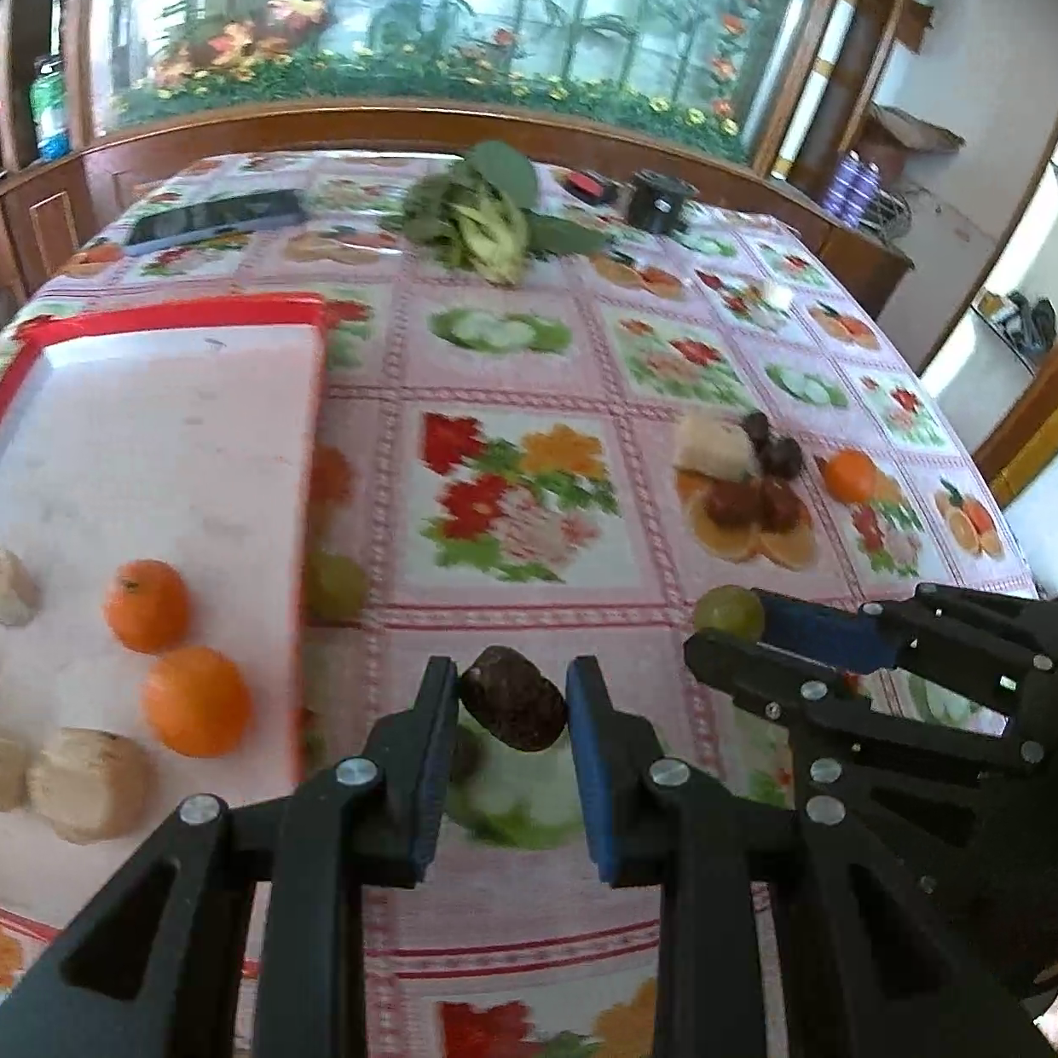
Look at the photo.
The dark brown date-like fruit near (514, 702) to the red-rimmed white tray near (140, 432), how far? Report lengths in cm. They're about 22.4 cm apart.
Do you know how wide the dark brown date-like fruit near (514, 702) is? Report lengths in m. About 0.018 m.
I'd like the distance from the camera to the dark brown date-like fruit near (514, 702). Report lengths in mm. I'd say 113 mm.
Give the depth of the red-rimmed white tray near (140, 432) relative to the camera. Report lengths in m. 0.208 m, roughly.
